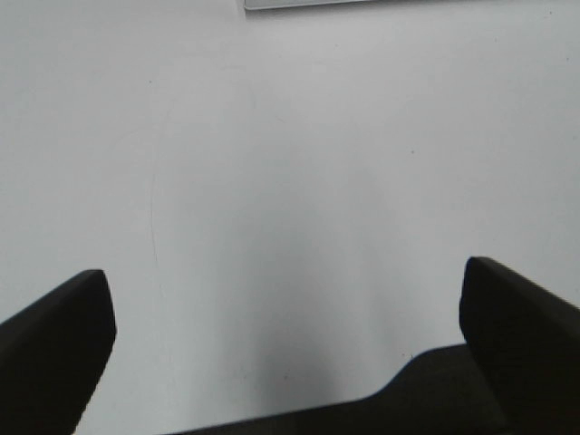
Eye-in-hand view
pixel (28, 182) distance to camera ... 363 mm.
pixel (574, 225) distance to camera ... 372 mm.
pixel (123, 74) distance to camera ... 409 mm.
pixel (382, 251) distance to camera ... 356 mm.
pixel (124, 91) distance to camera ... 402 mm.
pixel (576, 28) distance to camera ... 458 mm.
